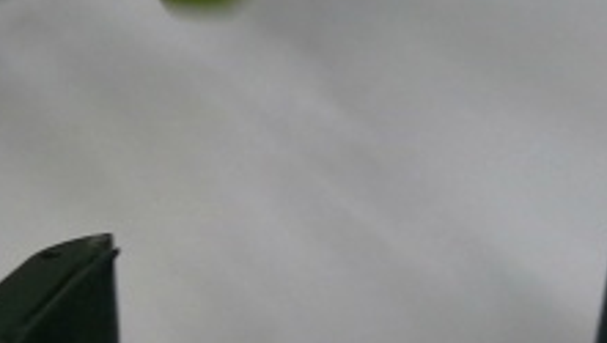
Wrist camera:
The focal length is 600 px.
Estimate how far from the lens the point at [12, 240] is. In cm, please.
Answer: It's 18.5 cm away.
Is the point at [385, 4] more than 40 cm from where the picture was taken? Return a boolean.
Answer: false
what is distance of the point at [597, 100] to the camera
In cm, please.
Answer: About 21.0 cm.
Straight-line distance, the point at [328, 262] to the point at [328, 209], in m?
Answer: Roughly 0.019 m in a straight line.
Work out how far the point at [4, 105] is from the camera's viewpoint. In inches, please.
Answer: It's roughly 9.0 in from the lens.
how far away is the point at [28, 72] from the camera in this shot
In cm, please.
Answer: Maybe 24.0 cm.
